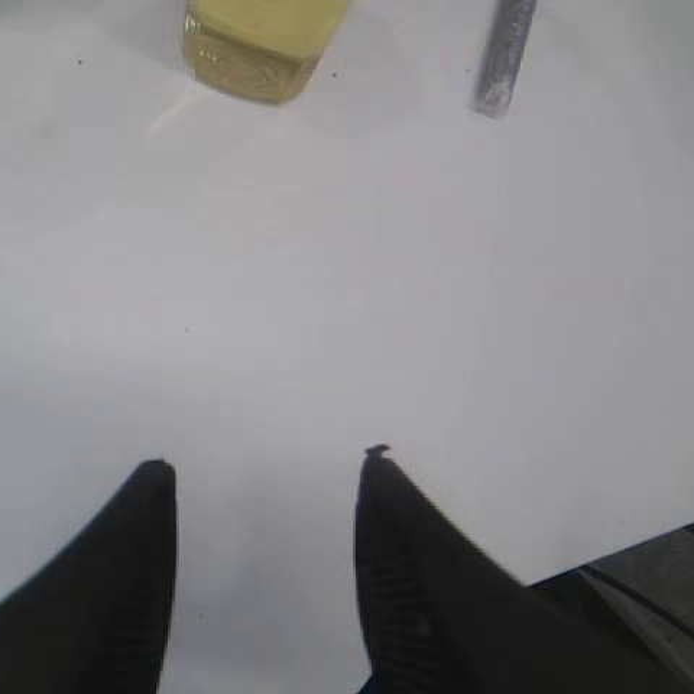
Seen from the wrist camera, the bottle at [256, 49] sits off the gripper axis vertically, at 0.073m up.
Seen from the wrist camera, the bottle at [256, 49] is offset from the fingertips by 0.003m to the left.
The bottle at [256, 49] is at a depth of 0.287m.
